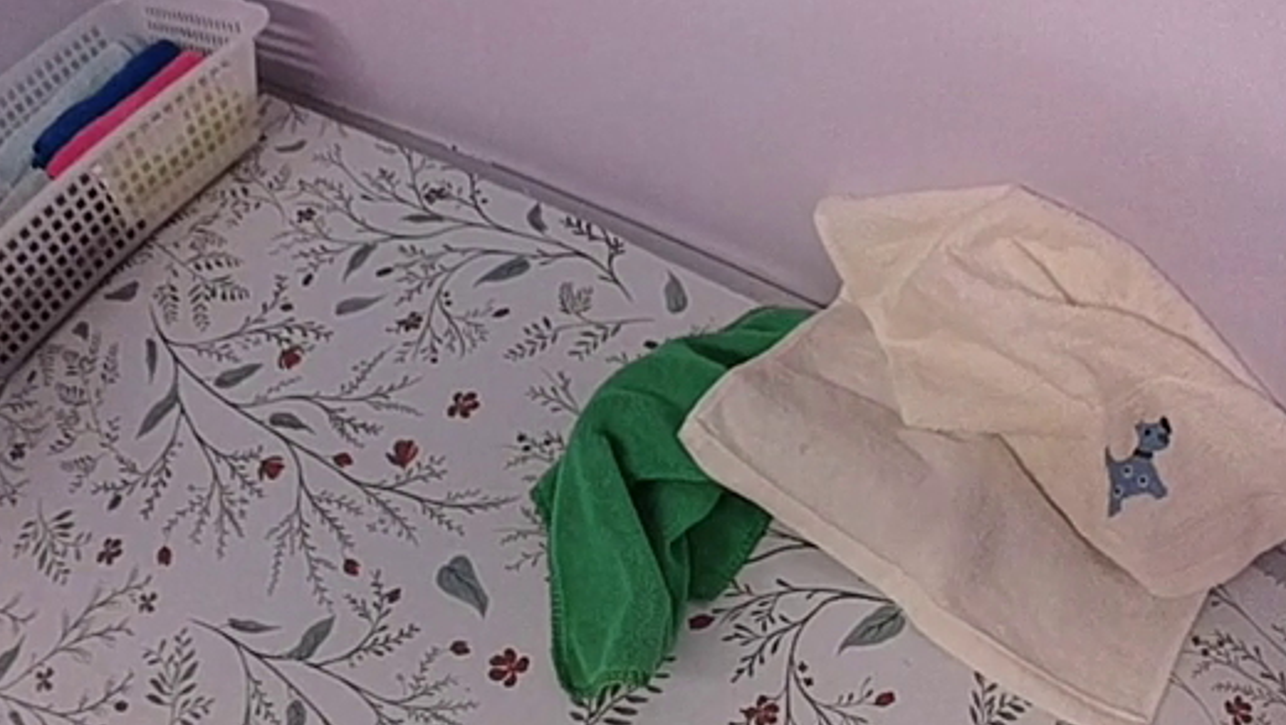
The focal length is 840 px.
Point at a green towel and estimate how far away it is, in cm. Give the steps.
Location: (649, 538)
Edge pixels: (573, 431), (753, 543)
Apparent size = √((753 - 573)² + (543 - 431)²) = 212 px
Real size ≈ 9.2 cm
Depth = focal length · real size / apparent size = 840 · 9.2 / 212 = 36.5 cm
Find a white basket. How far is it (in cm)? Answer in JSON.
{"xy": [45, 253], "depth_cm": 44.2}
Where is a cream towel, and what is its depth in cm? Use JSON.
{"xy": [1030, 327], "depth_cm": 32.1}
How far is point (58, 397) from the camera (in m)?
0.458
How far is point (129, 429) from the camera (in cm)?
43.6
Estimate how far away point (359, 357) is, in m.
0.449
